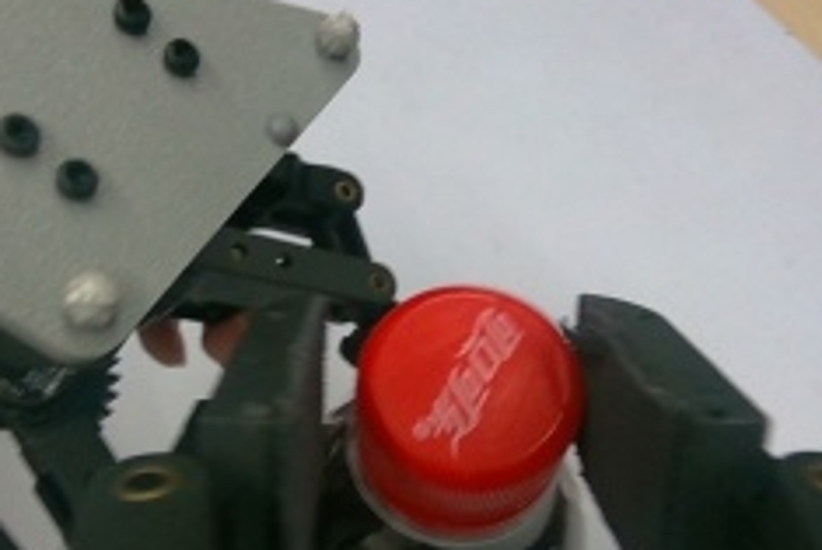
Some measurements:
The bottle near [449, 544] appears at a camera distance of 11.5 cm.
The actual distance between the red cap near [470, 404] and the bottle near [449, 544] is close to 2.7 cm.
